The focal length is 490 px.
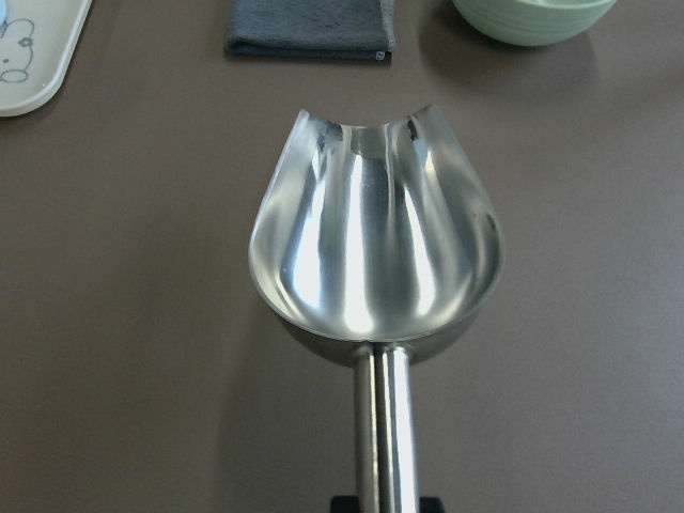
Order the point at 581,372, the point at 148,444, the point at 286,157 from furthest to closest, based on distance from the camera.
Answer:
the point at 581,372, the point at 148,444, the point at 286,157

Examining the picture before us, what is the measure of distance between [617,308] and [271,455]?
0.209m

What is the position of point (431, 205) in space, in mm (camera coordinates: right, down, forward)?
(34, -19, 189)

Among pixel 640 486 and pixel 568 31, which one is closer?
pixel 640 486

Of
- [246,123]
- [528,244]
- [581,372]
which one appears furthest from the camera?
[246,123]

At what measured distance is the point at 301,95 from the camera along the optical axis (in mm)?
345

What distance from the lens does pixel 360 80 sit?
1.160ft

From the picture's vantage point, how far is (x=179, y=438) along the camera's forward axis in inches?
9.59

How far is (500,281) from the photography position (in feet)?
0.950

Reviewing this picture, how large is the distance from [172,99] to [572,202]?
27.4cm

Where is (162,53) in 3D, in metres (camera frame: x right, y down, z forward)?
(-0.130, -0.145, 0.355)

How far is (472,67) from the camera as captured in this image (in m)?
0.365

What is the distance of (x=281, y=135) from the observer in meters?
0.329

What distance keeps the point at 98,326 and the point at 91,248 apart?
4.9 cm

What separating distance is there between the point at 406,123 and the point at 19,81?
28.4 centimetres

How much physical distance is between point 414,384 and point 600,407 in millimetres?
99

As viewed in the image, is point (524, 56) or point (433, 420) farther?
point (524, 56)

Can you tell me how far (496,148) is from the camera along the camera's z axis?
33.3 centimetres

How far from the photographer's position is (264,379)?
0.258 m

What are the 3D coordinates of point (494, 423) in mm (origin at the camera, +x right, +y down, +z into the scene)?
(77, 87, 254)

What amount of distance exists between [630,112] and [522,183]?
110 mm

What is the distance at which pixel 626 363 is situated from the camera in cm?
27.1
